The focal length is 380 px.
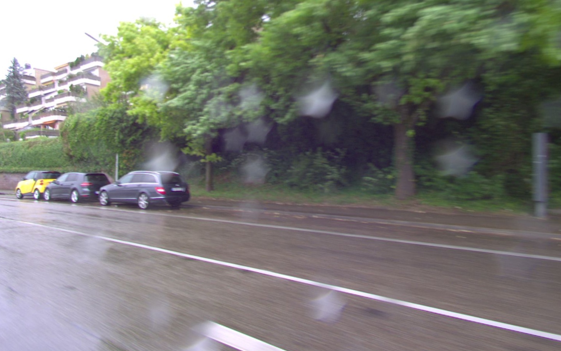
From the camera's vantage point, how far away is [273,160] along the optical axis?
21136 mm

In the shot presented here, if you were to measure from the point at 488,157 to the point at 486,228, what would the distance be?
5174 millimetres

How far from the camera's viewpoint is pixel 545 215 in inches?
447

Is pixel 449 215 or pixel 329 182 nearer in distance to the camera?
pixel 449 215

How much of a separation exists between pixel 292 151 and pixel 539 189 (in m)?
12.7

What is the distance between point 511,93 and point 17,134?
194ft

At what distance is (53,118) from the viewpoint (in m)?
48.8

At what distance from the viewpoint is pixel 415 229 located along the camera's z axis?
9.80m

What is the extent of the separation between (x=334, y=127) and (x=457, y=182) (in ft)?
18.0

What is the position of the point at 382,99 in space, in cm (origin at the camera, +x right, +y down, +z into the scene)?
(391, -284, 1512)

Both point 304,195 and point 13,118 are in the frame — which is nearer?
point 304,195

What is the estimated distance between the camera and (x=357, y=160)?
18.8 metres

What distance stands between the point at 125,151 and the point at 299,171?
11.0 m

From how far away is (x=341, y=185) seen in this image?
678 inches

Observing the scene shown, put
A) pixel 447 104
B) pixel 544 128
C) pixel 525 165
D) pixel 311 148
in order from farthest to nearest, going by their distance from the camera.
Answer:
pixel 311 148 > pixel 447 104 > pixel 525 165 > pixel 544 128

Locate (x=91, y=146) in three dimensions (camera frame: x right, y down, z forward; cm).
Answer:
(-1150, -172, 2256)

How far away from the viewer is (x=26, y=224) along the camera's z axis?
10444mm

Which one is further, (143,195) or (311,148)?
(311,148)

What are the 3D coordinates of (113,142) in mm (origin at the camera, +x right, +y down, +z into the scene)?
(-9856, -1882, 21996)

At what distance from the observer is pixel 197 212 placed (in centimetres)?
1359

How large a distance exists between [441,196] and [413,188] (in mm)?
960

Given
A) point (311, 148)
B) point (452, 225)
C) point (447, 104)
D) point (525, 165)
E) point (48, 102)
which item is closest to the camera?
point (452, 225)

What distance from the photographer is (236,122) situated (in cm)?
1369
